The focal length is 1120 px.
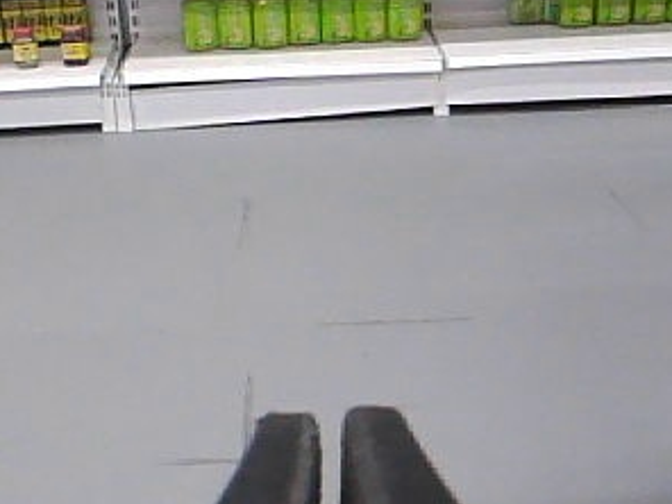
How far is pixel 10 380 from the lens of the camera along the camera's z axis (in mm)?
1962

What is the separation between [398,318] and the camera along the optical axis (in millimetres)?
2117

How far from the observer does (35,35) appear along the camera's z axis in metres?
3.151

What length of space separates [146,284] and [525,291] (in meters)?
0.757

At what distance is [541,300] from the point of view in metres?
2.161

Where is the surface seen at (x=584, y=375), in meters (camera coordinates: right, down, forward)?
(0.418, 0.209, 1.917)

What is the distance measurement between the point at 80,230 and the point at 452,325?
928 mm

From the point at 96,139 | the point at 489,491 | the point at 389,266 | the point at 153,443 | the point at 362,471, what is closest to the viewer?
the point at 362,471

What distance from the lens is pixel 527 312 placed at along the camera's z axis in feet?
6.977

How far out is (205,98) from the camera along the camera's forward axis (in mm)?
3106

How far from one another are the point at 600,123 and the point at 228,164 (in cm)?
101.7

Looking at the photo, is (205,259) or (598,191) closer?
(205,259)

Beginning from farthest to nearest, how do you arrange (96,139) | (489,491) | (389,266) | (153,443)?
(96,139) → (389,266) → (153,443) → (489,491)

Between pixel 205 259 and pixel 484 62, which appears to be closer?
pixel 205 259

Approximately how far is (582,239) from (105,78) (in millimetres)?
1408

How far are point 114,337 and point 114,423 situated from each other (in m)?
0.291

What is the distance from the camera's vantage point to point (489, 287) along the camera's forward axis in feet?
7.272

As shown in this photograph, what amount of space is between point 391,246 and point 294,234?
0.226m

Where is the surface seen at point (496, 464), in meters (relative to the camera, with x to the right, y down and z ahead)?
(0.239, 0.319, 1.705)

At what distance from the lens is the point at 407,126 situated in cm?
309.2

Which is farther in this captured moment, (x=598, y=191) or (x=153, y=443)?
(x=598, y=191)

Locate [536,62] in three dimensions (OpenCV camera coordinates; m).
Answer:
(0.553, -0.525, 3.101)

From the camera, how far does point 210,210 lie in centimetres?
261.0
